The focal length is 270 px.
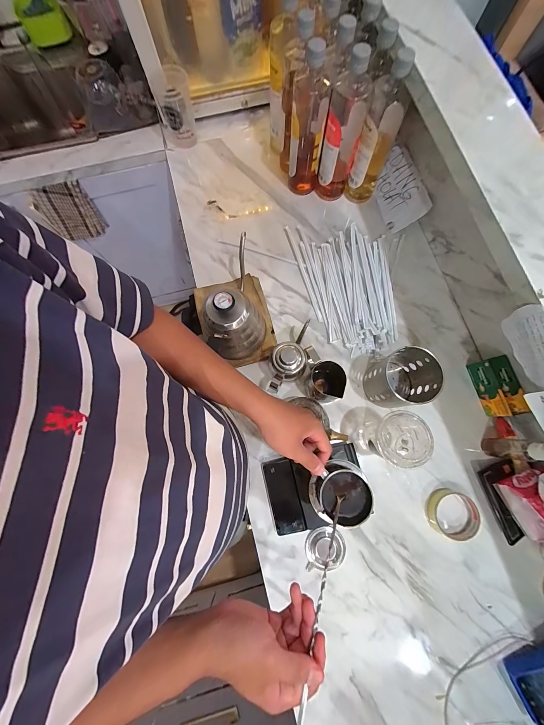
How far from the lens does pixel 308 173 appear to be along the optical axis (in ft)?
2.175

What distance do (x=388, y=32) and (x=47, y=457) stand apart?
0.747m

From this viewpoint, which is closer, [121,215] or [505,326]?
[505,326]

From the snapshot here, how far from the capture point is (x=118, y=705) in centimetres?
26.0

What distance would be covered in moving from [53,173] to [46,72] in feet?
1.205

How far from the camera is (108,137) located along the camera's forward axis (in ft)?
2.415

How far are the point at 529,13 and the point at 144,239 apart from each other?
5.109 ft

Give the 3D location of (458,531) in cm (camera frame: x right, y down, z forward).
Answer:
(34.9, 31.8, 51.0)

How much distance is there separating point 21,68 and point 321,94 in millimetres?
973

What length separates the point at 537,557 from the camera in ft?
1.602

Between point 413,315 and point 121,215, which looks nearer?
point 413,315

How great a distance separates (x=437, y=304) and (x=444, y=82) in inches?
14.97

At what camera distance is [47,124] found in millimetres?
954

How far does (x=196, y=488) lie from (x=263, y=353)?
0.359 metres

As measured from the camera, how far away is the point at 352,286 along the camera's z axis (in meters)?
0.607

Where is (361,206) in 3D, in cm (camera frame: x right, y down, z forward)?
(22.5, -39.4, 68.5)

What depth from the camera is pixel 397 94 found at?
1.582ft

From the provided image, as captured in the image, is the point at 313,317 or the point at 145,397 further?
the point at 313,317

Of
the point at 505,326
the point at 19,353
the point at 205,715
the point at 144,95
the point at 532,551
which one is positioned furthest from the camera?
the point at 144,95

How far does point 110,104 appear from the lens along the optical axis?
0.722 metres

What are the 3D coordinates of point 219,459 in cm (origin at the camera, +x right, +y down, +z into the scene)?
(-6.2, 11.4, 32.0)

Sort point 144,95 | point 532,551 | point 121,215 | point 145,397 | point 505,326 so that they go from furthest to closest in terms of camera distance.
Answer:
point 121,215 > point 144,95 > point 532,551 > point 505,326 > point 145,397

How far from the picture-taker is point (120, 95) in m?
0.703
